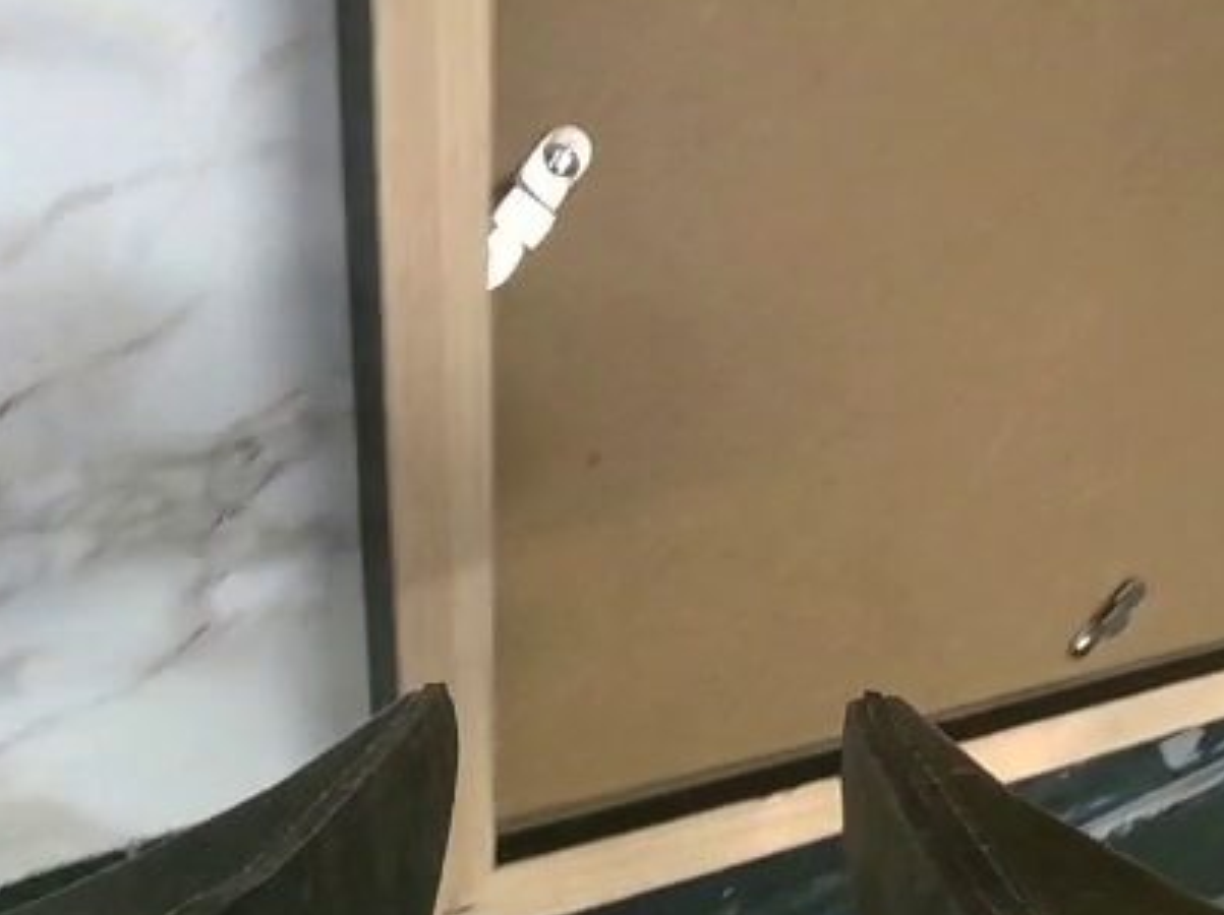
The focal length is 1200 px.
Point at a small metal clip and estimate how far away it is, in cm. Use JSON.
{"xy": [554, 169], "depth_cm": 16.4}
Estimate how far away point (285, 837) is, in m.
0.095
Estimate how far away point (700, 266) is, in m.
0.181
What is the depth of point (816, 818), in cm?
24.2
